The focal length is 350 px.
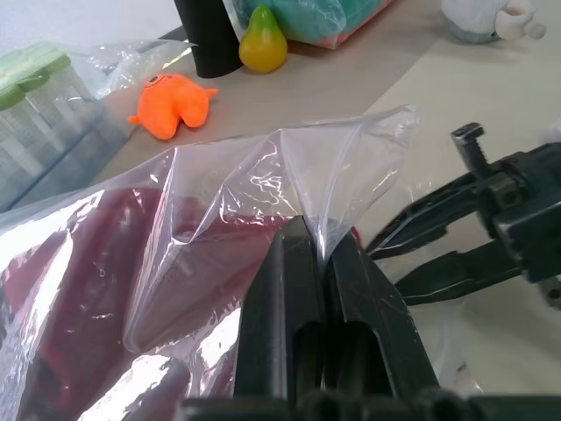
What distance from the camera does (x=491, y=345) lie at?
17.7 centimetres

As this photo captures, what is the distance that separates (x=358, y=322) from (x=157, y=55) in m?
0.435

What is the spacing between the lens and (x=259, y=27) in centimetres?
41.5

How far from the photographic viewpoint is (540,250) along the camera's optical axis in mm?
133

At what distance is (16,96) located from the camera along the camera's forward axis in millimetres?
296

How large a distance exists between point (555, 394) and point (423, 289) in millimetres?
73

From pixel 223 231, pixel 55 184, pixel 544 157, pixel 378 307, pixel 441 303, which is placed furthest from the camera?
pixel 55 184

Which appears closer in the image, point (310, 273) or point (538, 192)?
point (310, 273)

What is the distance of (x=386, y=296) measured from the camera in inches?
2.62

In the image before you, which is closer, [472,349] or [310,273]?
[310,273]

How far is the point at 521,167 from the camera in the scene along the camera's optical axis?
0.146 meters

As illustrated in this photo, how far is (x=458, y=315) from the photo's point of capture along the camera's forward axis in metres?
0.188

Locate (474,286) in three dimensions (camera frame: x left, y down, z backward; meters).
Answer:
(-0.098, 0.038, -0.172)

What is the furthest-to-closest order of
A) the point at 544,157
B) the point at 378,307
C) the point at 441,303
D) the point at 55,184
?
the point at 55,184 > the point at 441,303 > the point at 544,157 > the point at 378,307

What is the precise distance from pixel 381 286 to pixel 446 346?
0.468 ft

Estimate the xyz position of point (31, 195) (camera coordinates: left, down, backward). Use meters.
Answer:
(0.224, -0.015, -0.309)

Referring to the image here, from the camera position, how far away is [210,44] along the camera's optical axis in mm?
444

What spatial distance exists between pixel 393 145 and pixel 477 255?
107 millimetres

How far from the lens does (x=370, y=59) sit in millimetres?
401

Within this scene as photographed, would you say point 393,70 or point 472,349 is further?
point 393,70

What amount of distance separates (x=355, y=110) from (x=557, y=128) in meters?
0.163

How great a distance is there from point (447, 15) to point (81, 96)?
402mm

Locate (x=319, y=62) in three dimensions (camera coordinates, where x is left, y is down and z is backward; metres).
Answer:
(-0.050, -0.184, -0.424)
